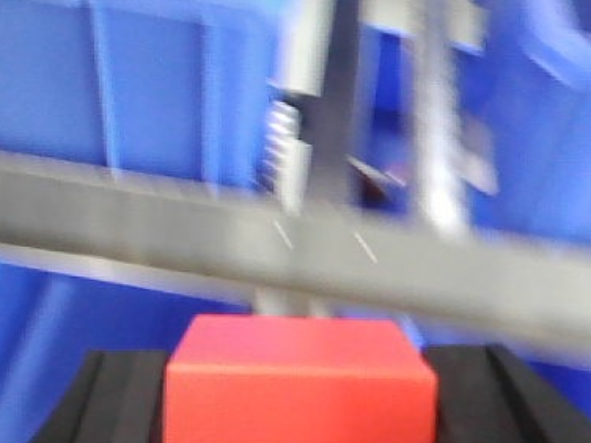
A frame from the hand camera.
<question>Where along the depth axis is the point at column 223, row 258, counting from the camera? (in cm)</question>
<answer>Approx. 56.2 cm.</answer>
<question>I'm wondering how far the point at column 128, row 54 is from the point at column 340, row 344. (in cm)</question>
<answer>Approx. 38.3 cm.</answer>
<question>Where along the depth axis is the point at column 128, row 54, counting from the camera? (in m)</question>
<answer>Approx. 0.459 m.</answer>
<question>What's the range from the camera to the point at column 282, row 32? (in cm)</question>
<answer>Approx. 48.2 cm.</answer>
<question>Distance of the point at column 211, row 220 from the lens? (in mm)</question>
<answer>Approx. 549 mm.</answer>
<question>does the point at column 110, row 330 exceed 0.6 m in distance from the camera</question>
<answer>Yes.</answer>
